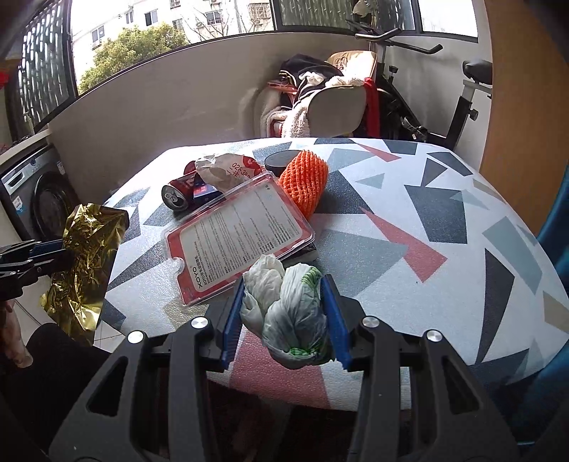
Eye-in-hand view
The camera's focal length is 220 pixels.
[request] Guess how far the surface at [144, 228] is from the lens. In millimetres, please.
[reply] The surface at [144, 228] sits about 332 millimeters away.
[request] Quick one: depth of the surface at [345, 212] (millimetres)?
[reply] Maybe 292 millimeters.
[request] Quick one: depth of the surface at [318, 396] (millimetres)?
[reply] Estimated at 131 millimeters.
